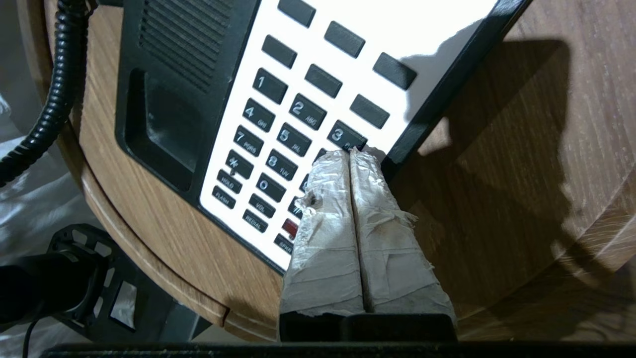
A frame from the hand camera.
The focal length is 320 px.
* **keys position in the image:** (291,133)
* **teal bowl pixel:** not in frame
